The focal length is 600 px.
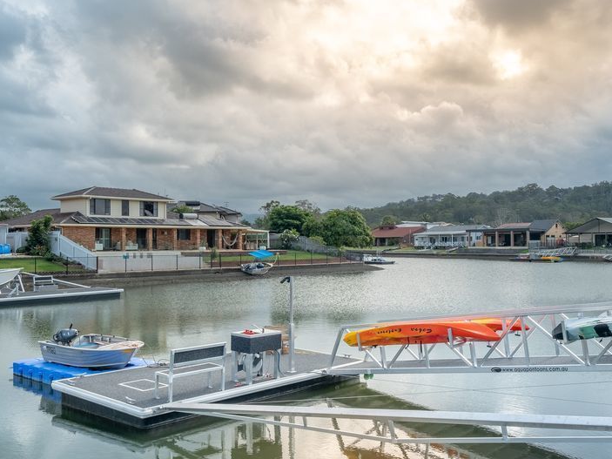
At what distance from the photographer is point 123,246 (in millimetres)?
55657

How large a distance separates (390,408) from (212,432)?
409 cm

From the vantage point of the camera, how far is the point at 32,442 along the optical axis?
11898 mm

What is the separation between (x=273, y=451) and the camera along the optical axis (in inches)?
447

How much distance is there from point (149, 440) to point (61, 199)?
166 feet

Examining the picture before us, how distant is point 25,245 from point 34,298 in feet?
71.5

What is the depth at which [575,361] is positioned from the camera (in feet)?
37.7

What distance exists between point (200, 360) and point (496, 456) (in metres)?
6.31

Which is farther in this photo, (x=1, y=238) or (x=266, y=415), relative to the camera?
(x=1, y=238)

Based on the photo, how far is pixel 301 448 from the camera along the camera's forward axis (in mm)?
11375

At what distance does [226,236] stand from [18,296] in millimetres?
35609

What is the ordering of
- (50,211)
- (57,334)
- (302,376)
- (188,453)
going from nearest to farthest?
(188,453), (302,376), (57,334), (50,211)

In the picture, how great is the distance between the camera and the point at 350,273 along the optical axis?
60.9 meters

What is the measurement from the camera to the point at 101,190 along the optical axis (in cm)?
5832

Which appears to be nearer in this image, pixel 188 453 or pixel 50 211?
pixel 188 453

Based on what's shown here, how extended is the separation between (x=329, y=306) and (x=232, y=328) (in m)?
9.47

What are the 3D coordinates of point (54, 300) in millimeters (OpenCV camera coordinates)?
(-14281, 4036, 34839)

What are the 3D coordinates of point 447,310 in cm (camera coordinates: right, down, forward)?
(736, 424, 3099)

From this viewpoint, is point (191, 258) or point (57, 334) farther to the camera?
point (191, 258)

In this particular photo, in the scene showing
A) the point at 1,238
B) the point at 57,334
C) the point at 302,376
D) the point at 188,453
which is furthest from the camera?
the point at 1,238

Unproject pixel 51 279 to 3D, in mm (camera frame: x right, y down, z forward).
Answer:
(-16420, 3241, 39672)

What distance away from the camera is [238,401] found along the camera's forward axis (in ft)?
42.8

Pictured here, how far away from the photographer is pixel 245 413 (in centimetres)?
1164
